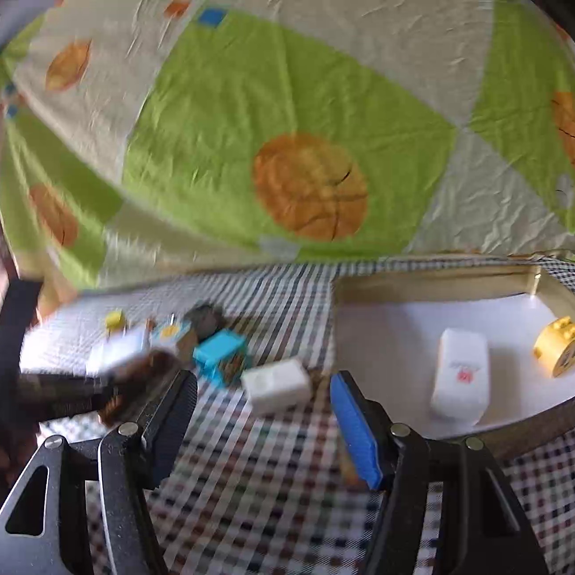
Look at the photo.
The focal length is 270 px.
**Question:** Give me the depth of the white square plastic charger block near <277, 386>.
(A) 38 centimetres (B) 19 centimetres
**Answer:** (B) 19 centimetres

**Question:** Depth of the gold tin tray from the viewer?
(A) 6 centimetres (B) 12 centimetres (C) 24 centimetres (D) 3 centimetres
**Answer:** (C) 24 centimetres

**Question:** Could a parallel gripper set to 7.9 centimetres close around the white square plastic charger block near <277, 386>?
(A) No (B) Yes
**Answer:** (B) Yes

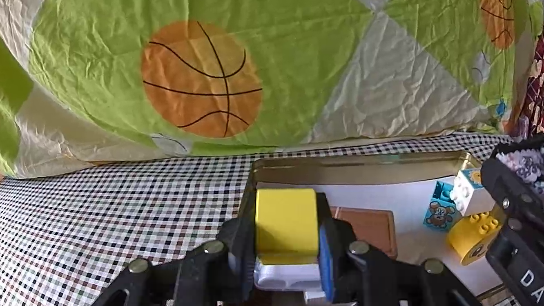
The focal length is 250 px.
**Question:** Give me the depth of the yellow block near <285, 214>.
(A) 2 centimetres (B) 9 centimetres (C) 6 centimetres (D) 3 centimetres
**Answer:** (B) 9 centimetres

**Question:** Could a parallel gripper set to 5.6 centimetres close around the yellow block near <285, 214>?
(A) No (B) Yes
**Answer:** (B) Yes

